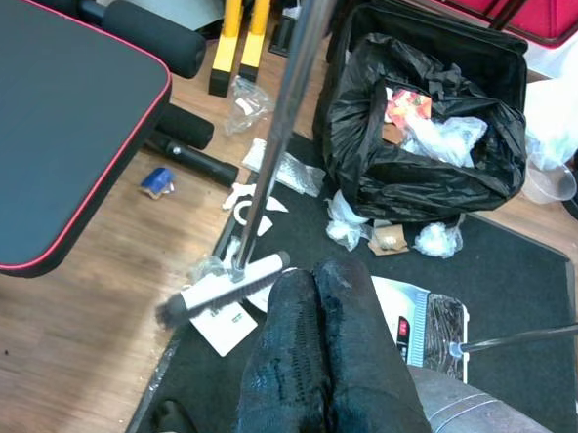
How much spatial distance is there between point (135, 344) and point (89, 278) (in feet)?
0.518

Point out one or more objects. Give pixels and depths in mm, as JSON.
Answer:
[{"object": "open black rubbish bag", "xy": [436, 152], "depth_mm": 875}]

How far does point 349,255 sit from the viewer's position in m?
0.910

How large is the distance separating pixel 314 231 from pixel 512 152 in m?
0.484

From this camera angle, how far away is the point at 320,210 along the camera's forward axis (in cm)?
93.8

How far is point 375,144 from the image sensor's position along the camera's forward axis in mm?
819

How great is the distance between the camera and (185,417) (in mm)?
700

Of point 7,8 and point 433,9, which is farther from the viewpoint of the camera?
point 433,9

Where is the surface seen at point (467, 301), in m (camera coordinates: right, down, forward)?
(0.428, 0.205, 0.941)

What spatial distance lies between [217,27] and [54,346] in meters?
0.859

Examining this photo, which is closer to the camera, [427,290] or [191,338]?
[191,338]

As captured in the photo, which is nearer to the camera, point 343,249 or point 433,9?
point 343,249

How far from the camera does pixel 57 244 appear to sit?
0.365m

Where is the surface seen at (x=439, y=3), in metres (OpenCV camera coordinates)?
(0.423, -0.597, 1.093)

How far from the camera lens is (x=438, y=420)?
31.5 cm

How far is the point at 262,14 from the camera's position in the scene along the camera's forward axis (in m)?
1.016

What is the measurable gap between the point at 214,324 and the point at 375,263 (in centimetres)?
38.9

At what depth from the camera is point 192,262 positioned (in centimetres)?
82.5
